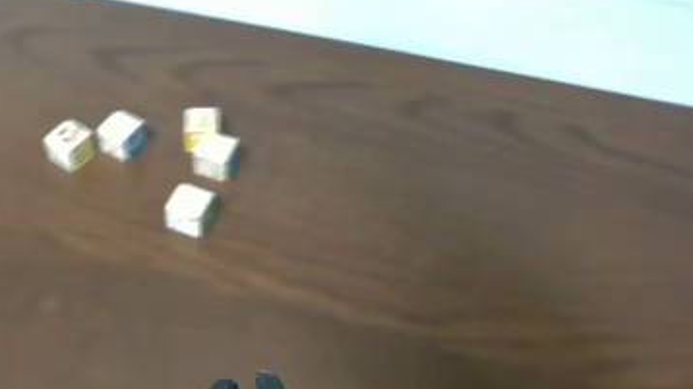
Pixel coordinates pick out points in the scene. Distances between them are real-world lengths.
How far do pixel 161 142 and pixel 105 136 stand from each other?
2.31 inches

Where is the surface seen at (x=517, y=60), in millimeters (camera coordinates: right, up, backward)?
(176, 141, -704)

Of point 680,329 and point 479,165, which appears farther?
point 479,165

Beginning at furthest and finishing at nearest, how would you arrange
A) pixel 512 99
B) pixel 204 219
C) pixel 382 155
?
pixel 512 99 > pixel 382 155 > pixel 204 219

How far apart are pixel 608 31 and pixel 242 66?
364 millimetres

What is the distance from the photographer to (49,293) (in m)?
0.470

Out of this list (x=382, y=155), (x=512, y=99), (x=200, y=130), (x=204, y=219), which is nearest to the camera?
(x=204, y=219)

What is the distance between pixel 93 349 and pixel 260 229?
0.171m

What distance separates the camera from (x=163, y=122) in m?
0.604

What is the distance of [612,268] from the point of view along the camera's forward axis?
1.871ft

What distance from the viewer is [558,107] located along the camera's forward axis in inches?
27.31

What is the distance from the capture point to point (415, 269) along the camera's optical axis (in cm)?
53.8

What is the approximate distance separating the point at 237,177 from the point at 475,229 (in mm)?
216

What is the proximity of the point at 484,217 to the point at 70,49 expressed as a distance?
466mm

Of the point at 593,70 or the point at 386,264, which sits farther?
the point at 593,70

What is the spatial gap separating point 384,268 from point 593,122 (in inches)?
11.56

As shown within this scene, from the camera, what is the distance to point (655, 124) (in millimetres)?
695

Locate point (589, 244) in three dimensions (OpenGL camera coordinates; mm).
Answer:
(204, -43, -584)

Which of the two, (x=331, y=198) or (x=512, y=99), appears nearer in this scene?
(x=331, y=198)

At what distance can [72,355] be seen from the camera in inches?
17.45

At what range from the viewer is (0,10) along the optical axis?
681 mm

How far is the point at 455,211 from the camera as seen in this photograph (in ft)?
1.918

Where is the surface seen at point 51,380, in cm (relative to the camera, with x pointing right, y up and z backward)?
(-21.5, -13.6, -42.8)
